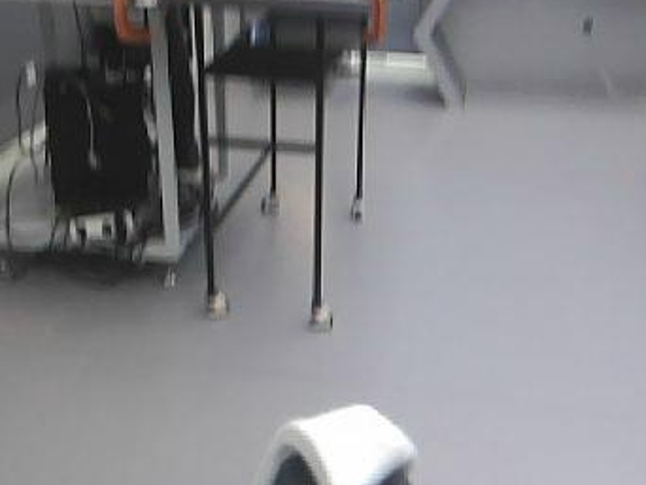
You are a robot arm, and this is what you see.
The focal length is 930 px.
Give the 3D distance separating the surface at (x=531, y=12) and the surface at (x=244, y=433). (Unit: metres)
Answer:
3.07 m
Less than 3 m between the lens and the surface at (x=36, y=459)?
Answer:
yep
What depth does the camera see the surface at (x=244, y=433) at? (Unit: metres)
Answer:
2.20 m
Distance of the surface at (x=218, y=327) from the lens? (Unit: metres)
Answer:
2.67 m
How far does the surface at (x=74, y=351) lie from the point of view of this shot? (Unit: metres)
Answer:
2.52 m
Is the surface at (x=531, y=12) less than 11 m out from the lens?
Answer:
yep
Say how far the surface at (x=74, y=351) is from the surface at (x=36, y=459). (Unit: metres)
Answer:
0.47 m
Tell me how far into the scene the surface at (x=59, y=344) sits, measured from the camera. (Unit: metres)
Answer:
2.56 m
